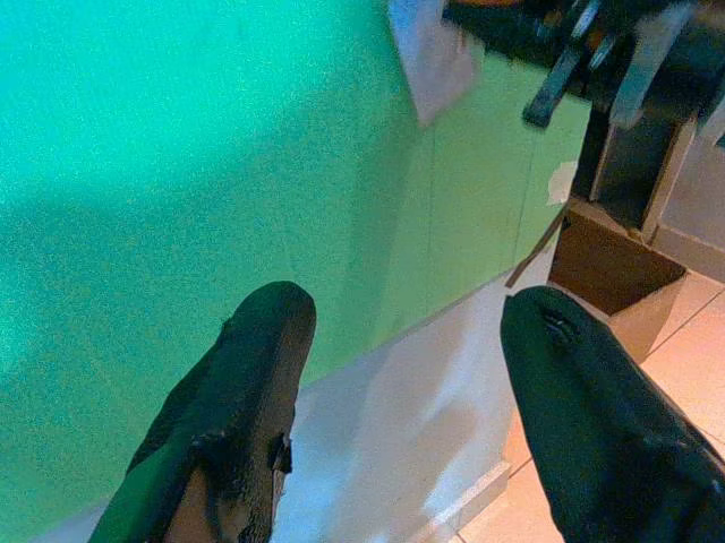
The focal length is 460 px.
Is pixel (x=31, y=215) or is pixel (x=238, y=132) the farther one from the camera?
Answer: pixel (x=238, y=132)
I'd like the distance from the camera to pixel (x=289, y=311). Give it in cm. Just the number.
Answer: 8.7
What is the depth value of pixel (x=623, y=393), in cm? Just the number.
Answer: 6.5
